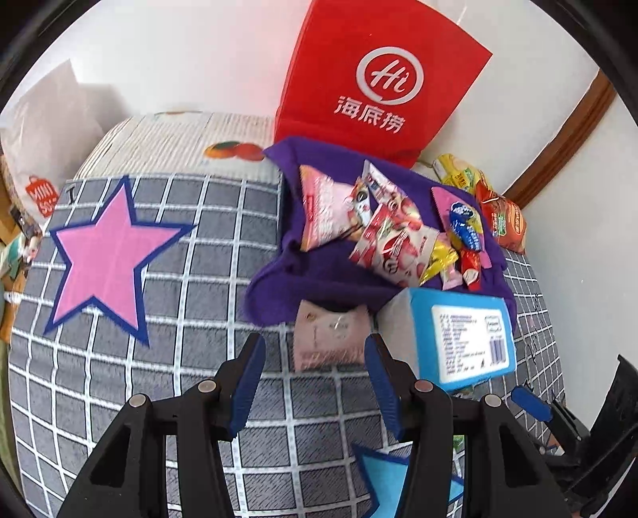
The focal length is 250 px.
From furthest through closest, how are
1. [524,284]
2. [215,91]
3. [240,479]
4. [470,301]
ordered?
[524,284] → [215,91] → [470,301] → [240,479]

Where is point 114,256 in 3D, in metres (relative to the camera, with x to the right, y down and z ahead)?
(-0.187, -0.019, 0.173)

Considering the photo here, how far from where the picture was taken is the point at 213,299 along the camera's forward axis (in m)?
0.189

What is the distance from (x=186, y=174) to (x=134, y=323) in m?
0.170

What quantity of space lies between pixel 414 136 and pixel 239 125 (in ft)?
0.873

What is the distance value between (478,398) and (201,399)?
11.70 inches

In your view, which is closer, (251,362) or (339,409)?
(251,362)

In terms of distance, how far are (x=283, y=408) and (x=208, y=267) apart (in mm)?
132

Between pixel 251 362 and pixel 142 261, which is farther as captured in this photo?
pixel 142 261

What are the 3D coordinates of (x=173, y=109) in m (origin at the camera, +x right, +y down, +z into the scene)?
(-0.243, -0.289, 0.296)

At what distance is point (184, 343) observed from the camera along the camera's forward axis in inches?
6.51

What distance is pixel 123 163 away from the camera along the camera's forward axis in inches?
8.66

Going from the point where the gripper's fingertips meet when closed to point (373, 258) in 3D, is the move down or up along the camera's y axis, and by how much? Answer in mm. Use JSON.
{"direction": "up", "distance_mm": 53}

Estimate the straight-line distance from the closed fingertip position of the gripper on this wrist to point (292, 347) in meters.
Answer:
0.068

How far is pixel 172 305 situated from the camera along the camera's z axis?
176mm

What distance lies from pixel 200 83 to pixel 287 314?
0.386m

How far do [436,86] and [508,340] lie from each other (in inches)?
12.42

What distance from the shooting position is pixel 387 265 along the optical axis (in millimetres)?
223

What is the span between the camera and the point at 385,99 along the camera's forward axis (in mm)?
240

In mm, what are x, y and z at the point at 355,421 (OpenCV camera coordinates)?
(34, 121, 177)

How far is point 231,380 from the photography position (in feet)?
0.256

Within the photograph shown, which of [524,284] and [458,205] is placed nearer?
[458,205]

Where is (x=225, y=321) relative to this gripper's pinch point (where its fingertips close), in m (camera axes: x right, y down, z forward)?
(-0.070, 0.001, 0.053)

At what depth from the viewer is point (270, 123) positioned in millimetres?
343

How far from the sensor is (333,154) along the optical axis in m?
0.288

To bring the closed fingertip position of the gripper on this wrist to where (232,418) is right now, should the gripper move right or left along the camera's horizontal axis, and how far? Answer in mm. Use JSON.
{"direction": "left", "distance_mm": 26}

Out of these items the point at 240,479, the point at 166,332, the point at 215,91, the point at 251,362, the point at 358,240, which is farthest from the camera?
the point at 215,91
